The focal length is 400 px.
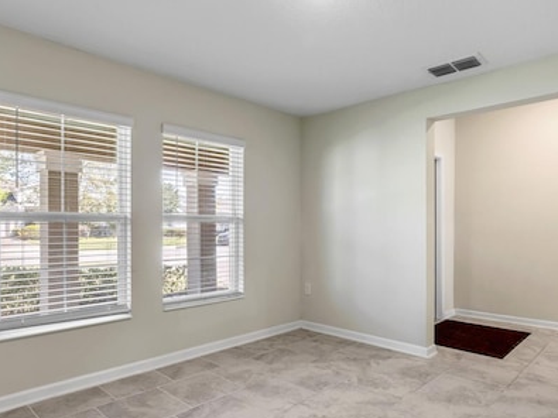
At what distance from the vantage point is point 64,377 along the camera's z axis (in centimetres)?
277

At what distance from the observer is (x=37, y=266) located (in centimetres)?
274

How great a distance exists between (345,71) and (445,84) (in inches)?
38.3

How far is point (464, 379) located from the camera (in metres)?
3.15

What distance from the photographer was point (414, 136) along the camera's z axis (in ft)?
12.9

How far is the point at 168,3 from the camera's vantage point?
7.96 feet

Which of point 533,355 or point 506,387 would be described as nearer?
point 506,387

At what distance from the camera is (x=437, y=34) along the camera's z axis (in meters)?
2.83

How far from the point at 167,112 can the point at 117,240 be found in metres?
1.21

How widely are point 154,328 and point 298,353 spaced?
140cm

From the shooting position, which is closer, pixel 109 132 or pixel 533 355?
pixel 109 132

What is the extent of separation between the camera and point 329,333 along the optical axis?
450 centimetres

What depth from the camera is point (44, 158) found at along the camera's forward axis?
282 centimetres

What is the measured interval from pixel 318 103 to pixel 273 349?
2.62 metres

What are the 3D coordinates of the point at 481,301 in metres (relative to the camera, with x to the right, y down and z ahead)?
(2.69, 1.25, 5.29)

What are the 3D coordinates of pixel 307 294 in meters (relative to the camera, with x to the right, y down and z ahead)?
(0.34, 1.06, 4.80)

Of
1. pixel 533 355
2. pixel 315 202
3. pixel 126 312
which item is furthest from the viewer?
pixel 315 202

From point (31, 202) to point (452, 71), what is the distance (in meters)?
3.42

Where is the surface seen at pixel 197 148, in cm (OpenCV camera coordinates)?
(-78, -55, 381)

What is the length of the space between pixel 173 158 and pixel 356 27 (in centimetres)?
186

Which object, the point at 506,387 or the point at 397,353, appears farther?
the point at 397,353

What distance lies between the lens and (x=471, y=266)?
541cm

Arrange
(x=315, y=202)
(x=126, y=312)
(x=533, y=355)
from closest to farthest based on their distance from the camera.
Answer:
(x=126, y=312) < (x=533, y=355) < (x=315, y=202)
